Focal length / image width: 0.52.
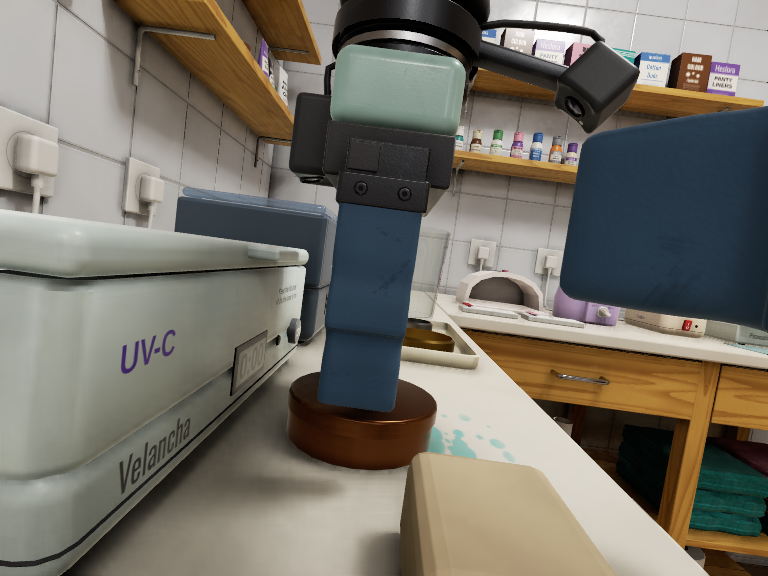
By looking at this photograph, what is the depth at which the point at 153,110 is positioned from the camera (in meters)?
0.689

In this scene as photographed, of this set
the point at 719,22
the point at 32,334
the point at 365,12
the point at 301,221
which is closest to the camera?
the point at 32,334

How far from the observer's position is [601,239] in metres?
0.066

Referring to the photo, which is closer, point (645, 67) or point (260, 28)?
point (260, 28)

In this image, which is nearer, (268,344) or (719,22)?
(268,344)

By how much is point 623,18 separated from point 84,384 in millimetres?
1695

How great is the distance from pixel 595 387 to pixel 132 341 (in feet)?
2.968

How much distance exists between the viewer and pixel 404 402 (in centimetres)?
19.8

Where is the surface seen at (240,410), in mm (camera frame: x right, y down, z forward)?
(-75, 64, 216)

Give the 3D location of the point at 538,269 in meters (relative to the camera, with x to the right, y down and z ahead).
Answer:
(0.505, -0.060, 1.344)

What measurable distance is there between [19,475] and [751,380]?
3.668 feet

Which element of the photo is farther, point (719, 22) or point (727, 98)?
point (719, 22)

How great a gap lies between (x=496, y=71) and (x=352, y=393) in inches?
6.24

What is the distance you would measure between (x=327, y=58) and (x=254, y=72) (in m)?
0.674

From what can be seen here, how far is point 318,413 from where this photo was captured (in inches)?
6.85

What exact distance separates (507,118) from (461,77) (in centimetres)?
131.1

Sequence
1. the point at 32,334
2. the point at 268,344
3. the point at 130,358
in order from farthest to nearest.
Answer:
the point at 268,344, the point at 130,358, the point at 32,334

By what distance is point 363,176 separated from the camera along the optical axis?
140 millimetres

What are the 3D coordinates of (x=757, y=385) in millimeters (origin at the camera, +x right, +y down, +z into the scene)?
(756, 197, 833)

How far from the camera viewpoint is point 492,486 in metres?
0.115

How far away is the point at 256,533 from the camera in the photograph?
0.416 feet

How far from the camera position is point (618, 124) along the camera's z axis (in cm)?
131.6

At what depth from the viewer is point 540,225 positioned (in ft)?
4.404
